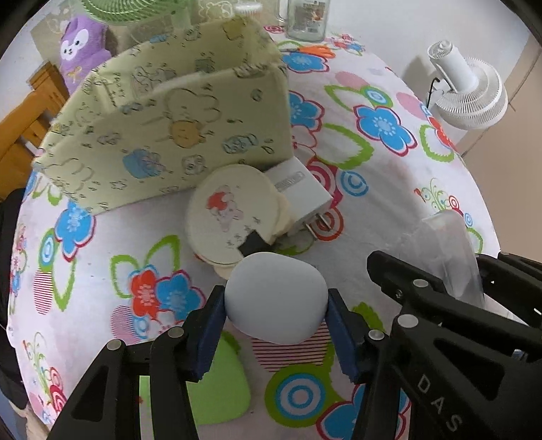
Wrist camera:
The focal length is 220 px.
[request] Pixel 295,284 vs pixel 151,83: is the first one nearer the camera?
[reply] yes
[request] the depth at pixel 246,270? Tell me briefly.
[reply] Pixel 246,270 sits 10.8 cm from the camera.
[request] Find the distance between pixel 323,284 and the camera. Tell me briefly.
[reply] The estimated depth of pixel 323,284 from the camera is 10.8 cm.
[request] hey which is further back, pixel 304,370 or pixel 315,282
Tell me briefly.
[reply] From the camera's viewpoint, the farther of pixel 304,370 and pixel 315,282 is pixel 304,370.
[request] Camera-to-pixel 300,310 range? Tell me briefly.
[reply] Measured from the camera, pixel 300,310 is 10.1 cm away.
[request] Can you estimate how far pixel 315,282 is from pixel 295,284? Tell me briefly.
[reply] Pixel 295,284 and pixel 315,282 sit about 1.1 cm from each other.
